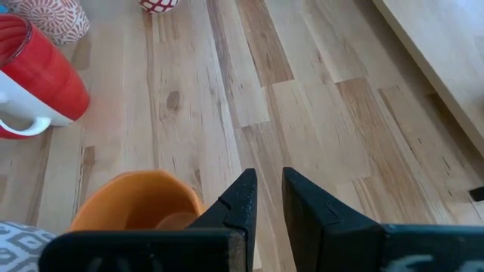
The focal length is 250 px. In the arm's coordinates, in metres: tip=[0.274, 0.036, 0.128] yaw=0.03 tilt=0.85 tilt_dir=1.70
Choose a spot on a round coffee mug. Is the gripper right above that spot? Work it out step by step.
Round coffee mug: pixel (145, 200)
Spot straight below the gripper: (274, 225)
Error right in the picture ≈ -0.103 m
Error up in the picture ≈ 0.012 m
Picture right, in the arm's axes = (cos(yaw), sin(yaw)) = (cos(0.03), sin(0.03)) = (1.000, 0.030)
Picture up, in the arm's axes = (-sin(yaw), cos(yaw)) = (-0.030, 1.000)
Move = error right * picture right + error up * picture up = -0.103 * (1.000, 0.030) + 0.012 * (-0.030, 1.000) = (-0.103, 0.009) m
Goal = tip + move = (0.274, 0.036) + (-0.103, 0.009) = (0.171, 0.045) m
Length of the move = sqrt((-0.103)^2 + 0.009^2) = 0.103 m
Lined up (within 0.02 m)? 0.103 >= 0.02, so no
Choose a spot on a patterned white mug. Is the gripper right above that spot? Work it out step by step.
Patterned white mug: pixel (57, 16)
Spot straight below the gripper: (274, 225)
Error right in the picture ≈ -0.279 m
Error up in the picture ≈ 0.266 m
Picture right, in the arm's axes = (cos(yaw), sin(yaw)) = (cos(0.03), sin(0.03)) = (1.000, 0.030)
Picture up, in the arm's axes = (-sin(yaw), cos(yaw)) = (-0.030, 1.000)
Move = error right * picture right + error up * picture up = -0.279 * (1.000, 0.030) + 0.266 * (-0.030, 1.000) = (-0.287, 0.258) m
Goal = tip + move = (0.274, 0.036) + (-0.287, 0.258) = (-0.013, 0.294) m
Length of the move = sqrt((-0.287)^2 + 0.258^2) = 0.386 m
Lined up (within 0.02 m)? 0.386 >= 0.02, so no
